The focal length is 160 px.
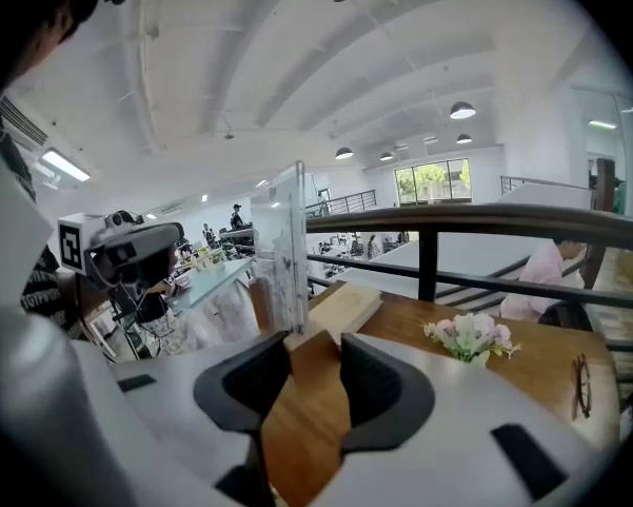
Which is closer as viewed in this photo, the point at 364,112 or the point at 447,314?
the point at 447,314

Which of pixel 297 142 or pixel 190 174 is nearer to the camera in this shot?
pixel 190 174

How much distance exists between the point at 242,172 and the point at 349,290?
14.687 ft

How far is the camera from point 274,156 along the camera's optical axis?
4.11 m

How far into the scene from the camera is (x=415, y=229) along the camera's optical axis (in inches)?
17.48

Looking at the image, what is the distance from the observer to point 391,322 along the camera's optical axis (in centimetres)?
41.7

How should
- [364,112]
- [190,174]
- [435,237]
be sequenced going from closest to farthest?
[435,237], [190,174], [364,112]

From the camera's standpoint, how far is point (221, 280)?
1118 millimetres

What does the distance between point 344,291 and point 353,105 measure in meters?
5.05

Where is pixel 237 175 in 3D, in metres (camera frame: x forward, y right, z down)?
(3.723, -2.098, -2.064)

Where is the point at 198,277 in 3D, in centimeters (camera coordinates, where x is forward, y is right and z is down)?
(134.3, -115.1, 23.8)

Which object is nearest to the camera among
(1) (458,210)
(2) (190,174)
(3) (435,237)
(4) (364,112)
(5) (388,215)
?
(1) (458,210)

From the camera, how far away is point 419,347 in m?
0.31

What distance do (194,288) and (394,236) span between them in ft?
27.91

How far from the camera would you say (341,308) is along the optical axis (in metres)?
0.47

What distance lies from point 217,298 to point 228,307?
524 mm

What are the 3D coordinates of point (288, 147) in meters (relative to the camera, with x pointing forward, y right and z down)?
(4.249, -0.867, -3.220)

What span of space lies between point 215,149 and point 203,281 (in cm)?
385.0

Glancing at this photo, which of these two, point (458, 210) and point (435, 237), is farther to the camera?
point (435, 237)

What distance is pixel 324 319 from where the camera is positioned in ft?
1.47

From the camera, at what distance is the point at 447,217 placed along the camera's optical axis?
356 mm

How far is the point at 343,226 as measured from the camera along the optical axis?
648mm

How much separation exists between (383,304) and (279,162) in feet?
16.04
